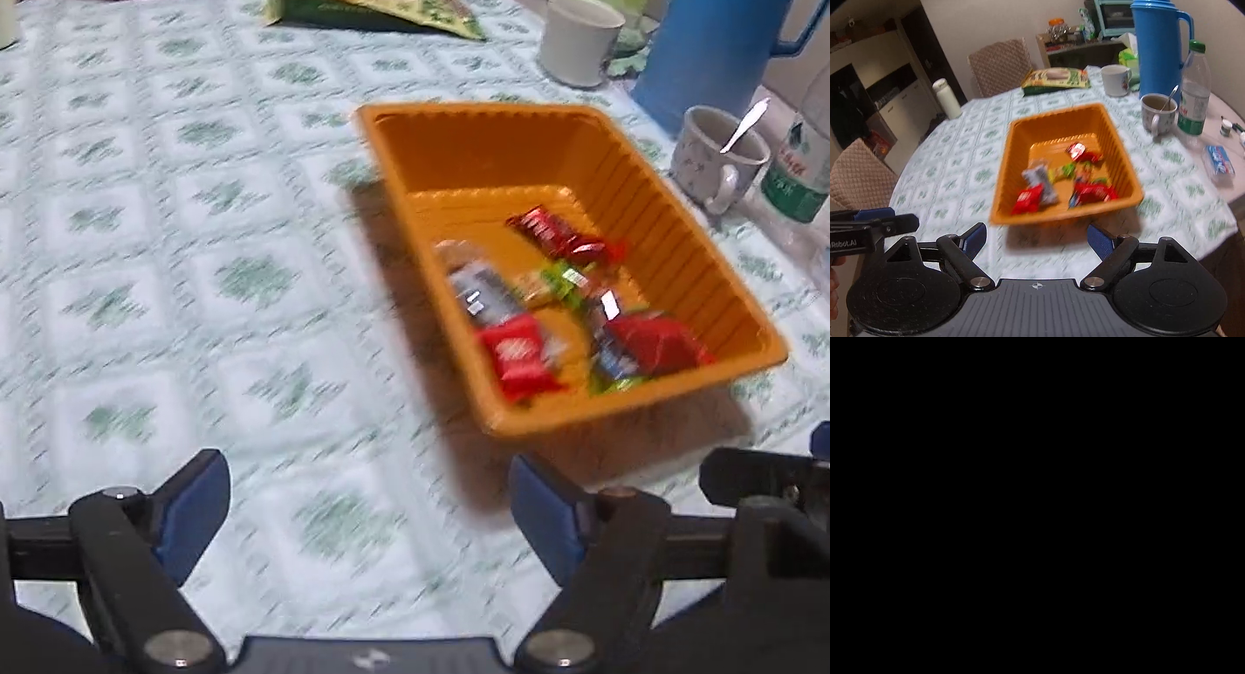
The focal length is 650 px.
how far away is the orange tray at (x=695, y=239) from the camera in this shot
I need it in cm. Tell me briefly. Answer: Looking through the camera, the orange tray at (x=695, y=239) is about 41 cm away.
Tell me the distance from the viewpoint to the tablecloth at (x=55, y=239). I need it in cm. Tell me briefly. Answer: From where the picture was taken, the tablecloth at (x=55, y=239) is about 40 cm away.
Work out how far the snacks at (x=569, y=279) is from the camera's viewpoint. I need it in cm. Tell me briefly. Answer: The snacks at (x=569, y=279) appears at a camera distance of 43 cm.
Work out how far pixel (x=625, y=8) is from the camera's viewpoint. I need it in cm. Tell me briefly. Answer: The range from the camera to pixel (x=625, y=8) is 75 cm.
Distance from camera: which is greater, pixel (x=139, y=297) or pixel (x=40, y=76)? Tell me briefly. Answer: Depth comparison of pixel (x=139, y=297) and pixel (x=40, y=76): the farther is pixel (x=40, y=76).
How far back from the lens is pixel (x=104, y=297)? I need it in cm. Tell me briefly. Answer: Pixel (x=104, y=297) lies at roughly 37 cm from the camera.
